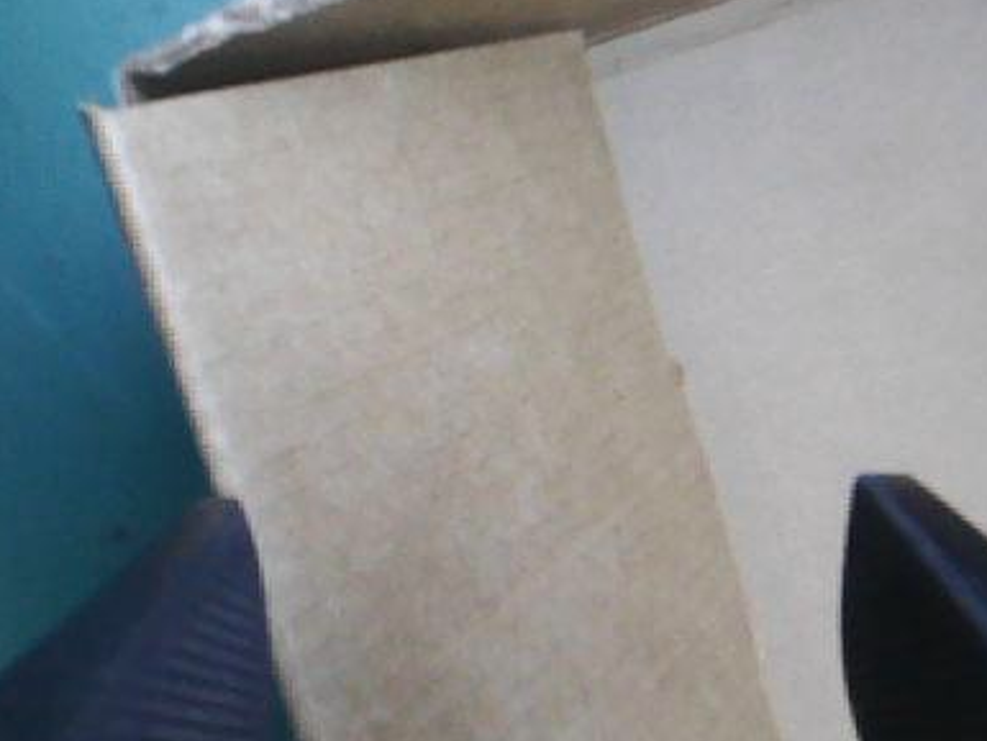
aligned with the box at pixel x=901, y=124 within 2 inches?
No
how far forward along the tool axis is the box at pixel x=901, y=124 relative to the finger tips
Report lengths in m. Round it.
0.16
